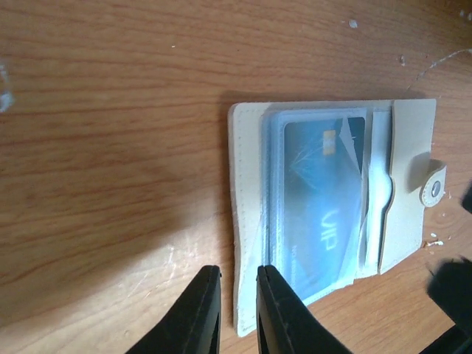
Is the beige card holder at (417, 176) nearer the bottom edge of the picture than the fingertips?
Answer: No.
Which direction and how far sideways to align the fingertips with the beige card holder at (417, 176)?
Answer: About 11.2 cm right.
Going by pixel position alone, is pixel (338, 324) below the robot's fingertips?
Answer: Yes.
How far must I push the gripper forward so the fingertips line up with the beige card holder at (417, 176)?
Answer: 9.2 cm ahead.
